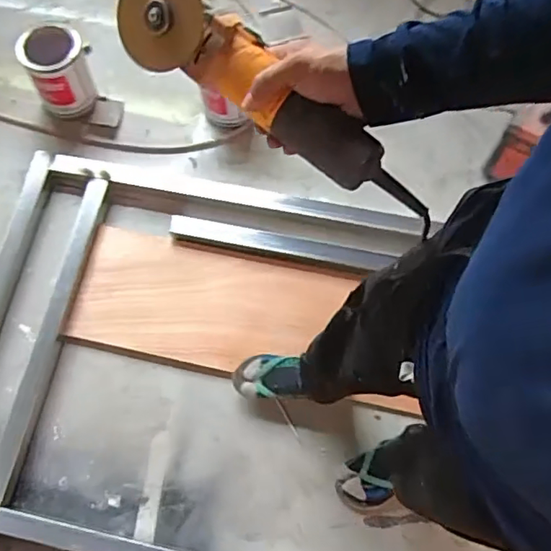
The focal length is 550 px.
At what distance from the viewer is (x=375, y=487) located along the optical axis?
3.853ft

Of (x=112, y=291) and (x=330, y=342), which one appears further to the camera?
(x=112, y=291)

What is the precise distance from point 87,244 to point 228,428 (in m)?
0.588

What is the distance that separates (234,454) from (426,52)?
0.990m

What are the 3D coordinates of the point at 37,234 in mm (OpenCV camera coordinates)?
(-620, -103, 1397)

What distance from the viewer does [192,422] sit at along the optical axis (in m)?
1.263

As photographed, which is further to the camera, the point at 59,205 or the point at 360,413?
the point at 59,205

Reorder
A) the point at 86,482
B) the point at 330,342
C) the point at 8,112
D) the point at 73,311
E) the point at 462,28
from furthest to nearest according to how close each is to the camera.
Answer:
the point at 8,112
the point at 73,311
the point at 86,482
the point at 330,342
the point at 462,28

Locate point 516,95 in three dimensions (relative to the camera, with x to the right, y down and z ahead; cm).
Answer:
(20.0, -14.8, 48.1)

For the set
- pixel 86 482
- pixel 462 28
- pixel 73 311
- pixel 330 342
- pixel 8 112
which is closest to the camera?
pixel 462 28

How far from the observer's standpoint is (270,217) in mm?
1414

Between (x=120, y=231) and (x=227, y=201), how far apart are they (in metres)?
0.285

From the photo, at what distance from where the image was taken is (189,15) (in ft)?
1.687

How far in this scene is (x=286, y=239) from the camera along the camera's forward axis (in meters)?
1.389

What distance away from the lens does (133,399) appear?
4.176 ft

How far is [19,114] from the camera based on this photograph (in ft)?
4.937

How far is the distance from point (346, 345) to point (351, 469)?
1.819 feet

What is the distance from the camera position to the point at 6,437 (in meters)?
1.209

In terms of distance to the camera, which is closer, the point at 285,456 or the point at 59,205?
the point at 285,456

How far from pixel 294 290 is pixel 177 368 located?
346 millimetres

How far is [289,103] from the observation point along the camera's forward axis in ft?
1.687

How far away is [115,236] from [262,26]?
0.775 meters

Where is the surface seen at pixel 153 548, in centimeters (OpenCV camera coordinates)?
(-26.2, 58.5, 111.5)
